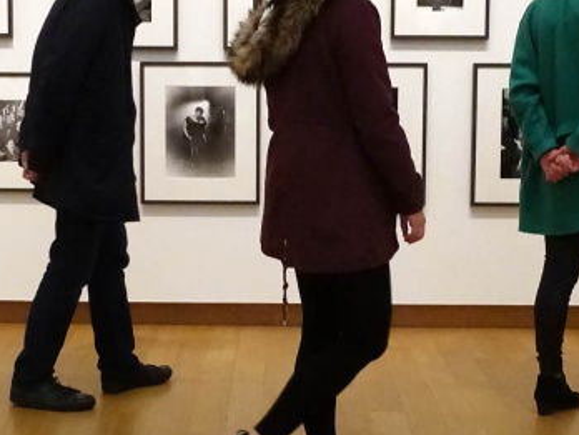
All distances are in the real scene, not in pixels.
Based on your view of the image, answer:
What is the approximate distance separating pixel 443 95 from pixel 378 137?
7.28 feet

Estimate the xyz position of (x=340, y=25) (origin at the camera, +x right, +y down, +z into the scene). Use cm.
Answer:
(13, -49, 245)

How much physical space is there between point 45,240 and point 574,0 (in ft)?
8.96

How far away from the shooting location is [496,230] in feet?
15.4

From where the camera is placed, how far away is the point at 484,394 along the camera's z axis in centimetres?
377

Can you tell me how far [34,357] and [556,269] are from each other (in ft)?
6.15

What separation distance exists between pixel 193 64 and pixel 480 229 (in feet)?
5.16

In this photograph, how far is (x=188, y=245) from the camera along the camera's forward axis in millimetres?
4731

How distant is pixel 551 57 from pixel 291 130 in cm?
122

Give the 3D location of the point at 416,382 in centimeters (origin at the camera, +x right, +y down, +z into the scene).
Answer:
(50, 64, 391)

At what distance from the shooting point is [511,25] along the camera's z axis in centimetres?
456

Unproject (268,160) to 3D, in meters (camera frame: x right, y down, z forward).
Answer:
(-0.06, -0.15, 2.64)

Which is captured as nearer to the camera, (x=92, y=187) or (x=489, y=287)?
(x=92, y=187)

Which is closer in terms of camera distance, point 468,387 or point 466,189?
point 468,387

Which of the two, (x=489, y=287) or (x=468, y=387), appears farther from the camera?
(x=489, y=287)

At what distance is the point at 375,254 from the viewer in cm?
253

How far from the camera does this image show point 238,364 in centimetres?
414

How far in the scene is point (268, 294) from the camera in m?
4.74

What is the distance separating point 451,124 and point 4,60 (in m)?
2.15

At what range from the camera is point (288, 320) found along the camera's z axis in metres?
4.76

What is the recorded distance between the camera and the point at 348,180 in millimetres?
2514
